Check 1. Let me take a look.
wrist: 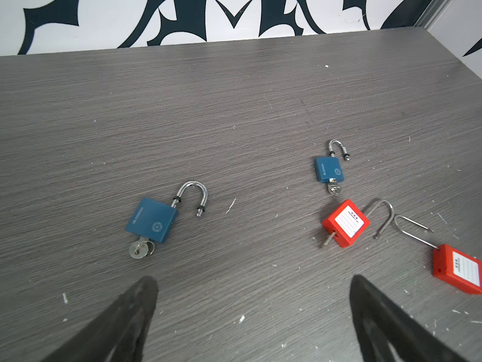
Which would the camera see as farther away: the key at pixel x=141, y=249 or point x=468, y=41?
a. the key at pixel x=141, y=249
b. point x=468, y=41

b.

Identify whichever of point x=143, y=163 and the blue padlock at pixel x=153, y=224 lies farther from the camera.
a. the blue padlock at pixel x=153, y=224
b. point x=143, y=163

b.

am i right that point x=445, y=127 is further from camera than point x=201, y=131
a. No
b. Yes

b.

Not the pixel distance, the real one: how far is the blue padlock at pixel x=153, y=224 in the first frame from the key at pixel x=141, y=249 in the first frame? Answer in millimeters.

28 mm.

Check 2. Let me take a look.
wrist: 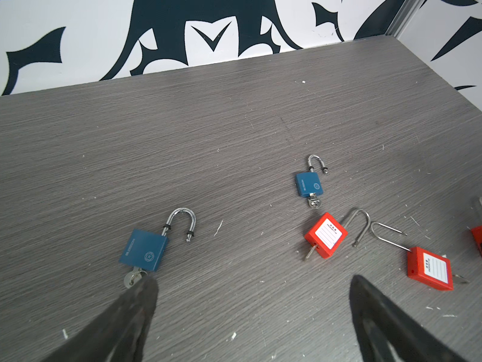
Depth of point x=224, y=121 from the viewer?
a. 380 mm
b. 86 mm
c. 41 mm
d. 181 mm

a.

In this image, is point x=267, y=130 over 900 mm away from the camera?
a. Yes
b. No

b.

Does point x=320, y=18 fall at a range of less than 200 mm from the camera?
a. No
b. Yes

a.

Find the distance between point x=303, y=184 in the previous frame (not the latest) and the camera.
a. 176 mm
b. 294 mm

b.

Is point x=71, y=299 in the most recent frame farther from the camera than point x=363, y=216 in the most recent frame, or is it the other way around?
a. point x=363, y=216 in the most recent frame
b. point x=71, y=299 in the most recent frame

a.

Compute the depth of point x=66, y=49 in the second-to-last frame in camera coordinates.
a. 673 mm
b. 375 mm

b.

